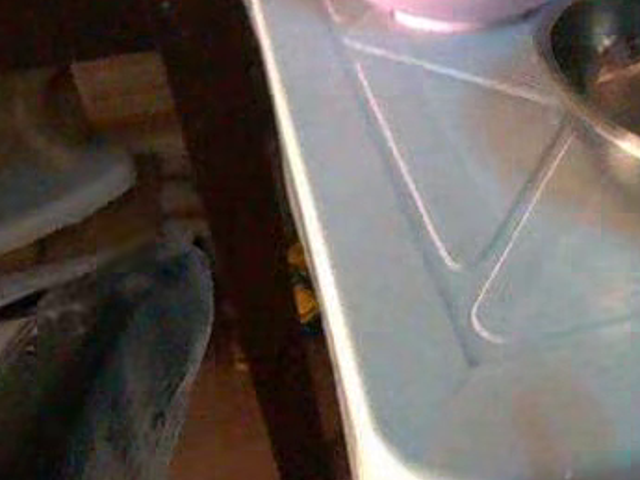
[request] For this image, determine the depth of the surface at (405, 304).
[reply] 18.9 centimeters
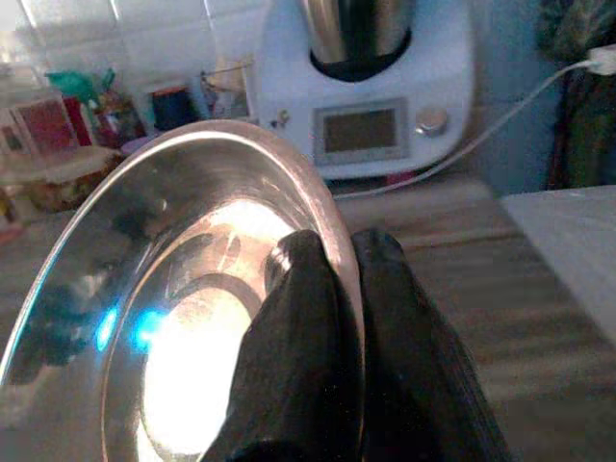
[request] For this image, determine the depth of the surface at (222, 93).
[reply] 69.3 centimeters
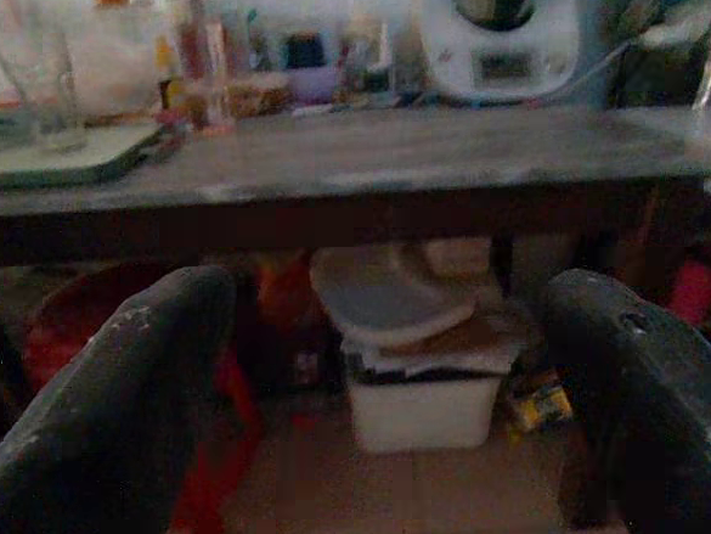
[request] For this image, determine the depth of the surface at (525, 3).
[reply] 88.5 centimeters
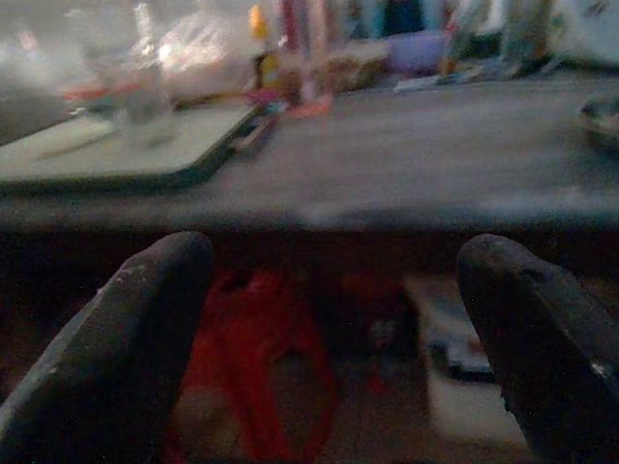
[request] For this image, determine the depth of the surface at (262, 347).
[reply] 60.1 centimeters
